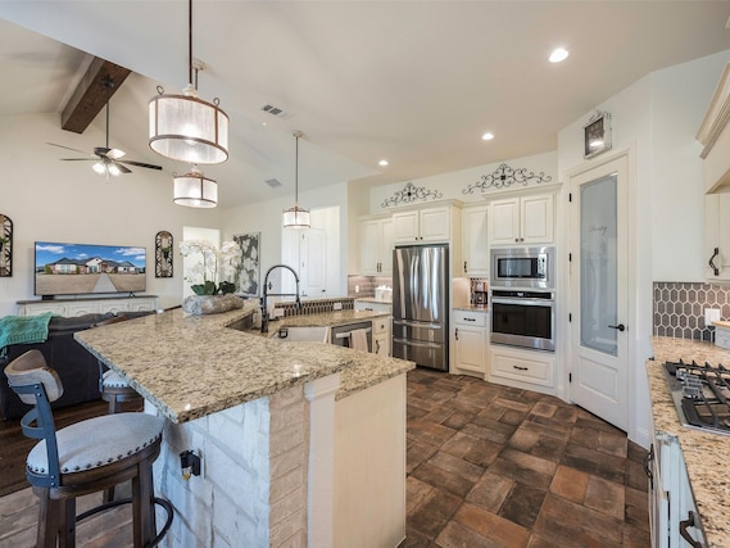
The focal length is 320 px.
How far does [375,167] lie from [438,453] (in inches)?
153

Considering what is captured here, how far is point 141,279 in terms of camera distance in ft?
23.2

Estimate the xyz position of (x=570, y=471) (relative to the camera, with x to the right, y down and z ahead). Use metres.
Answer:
(1.41, 1.35, 2.09)

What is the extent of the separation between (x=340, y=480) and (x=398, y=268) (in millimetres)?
3618

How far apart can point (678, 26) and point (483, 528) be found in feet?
10.5

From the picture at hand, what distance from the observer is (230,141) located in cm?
554

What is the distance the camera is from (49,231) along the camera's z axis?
6.16 meters

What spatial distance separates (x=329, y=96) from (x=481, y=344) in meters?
3.30

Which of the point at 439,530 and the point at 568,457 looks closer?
the point at 439,530

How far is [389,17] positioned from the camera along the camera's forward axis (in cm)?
201

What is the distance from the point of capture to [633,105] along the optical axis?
2466 mm

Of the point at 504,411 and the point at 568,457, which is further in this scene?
the point at 504,411

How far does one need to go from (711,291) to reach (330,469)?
2773 mm

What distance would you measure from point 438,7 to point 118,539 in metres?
3.44

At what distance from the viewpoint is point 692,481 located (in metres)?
0.70

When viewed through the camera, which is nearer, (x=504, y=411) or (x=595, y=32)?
(x=595, y=32)

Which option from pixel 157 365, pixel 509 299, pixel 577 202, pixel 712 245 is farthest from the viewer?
pixel 509 299

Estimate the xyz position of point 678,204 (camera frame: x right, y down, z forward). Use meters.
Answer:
(2.33, -0.52, 2.23)

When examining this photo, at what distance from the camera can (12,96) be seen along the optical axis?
5.19 meters

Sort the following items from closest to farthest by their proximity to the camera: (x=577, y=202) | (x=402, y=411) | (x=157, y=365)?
(x=157, y=365), (x=402, y=411), (x=577, y=202)

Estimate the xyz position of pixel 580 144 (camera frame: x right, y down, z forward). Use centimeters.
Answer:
(215, -128, 303)

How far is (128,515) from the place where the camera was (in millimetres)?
1881

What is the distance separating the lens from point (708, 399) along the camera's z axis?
1063mm
